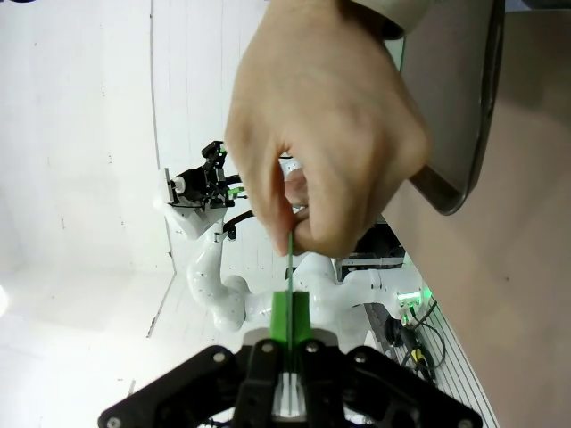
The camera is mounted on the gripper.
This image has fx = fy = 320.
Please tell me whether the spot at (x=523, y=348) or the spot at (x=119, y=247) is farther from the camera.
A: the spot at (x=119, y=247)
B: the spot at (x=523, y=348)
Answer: A
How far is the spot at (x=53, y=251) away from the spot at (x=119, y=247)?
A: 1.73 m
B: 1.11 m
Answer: B
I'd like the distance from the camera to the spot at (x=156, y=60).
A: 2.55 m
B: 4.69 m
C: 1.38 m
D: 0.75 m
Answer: A
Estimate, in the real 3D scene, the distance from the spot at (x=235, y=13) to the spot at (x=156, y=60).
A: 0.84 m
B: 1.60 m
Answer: A
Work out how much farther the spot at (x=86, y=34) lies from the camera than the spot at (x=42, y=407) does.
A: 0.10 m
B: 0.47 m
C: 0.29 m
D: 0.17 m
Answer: B
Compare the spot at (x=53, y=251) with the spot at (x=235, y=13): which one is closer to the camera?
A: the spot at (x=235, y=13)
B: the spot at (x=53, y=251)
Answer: A
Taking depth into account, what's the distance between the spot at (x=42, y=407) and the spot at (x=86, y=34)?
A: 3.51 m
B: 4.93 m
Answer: A
